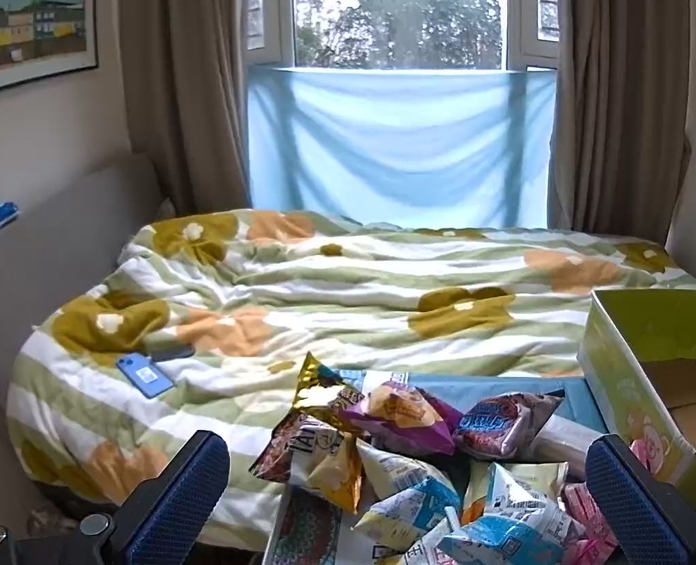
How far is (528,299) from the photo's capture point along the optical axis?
3.414 ft

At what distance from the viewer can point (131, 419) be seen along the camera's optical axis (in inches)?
31.20

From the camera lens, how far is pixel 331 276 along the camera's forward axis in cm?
119.8

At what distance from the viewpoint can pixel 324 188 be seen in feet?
5.749

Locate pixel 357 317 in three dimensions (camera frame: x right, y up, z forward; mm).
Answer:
(25, -87, 1072)

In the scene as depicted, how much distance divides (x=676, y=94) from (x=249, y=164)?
1.720 meters

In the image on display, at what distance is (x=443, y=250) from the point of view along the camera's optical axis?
1.289 m

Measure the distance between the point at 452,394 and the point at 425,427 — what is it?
0.475ft

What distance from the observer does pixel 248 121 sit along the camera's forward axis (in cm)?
161.7

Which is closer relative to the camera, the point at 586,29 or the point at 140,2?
the point at 586,29

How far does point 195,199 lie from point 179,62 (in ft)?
1.838

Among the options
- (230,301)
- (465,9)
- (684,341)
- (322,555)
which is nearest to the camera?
(322,555)

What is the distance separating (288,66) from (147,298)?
107.2cm

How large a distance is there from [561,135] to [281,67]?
111.8 centimetres

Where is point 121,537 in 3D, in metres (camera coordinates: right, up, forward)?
(-0.050, -0.051, 0.068)

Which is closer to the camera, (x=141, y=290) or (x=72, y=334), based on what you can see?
(x=72, y=334)

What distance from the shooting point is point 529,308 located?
1010mm

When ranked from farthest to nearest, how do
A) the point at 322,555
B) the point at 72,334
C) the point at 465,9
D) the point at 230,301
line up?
1. the point at 465,9
2. the point at 230,301
3. the point at 72,334
4. the point at 322,555

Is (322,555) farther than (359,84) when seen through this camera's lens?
No

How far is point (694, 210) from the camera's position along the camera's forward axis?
3.883 feet

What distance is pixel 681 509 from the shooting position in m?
0.061

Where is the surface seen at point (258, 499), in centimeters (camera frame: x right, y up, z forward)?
(-16.7, -37.0, 65.8)

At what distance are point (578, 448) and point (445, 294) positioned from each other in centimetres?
70.8
